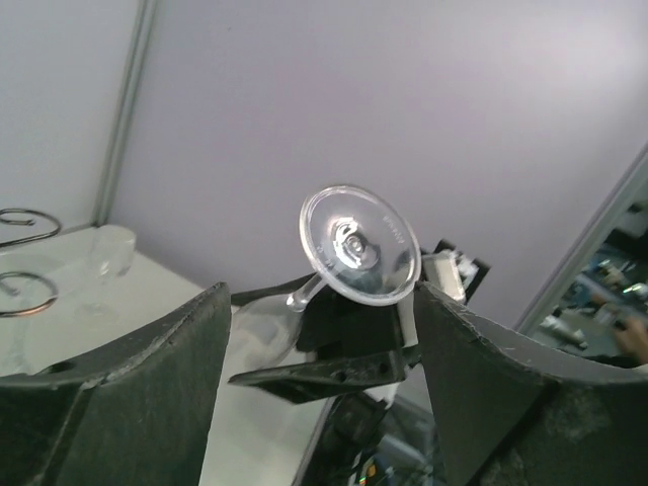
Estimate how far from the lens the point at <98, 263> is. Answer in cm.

About 71.3 cm.

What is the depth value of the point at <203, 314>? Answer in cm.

About 11.7 cm.

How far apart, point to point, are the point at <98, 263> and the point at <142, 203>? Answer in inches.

About 12.4 in.

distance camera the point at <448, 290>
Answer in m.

About 0.278 m.

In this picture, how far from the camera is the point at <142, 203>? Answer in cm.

About 99.0 cm.

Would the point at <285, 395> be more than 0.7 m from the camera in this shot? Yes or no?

No.

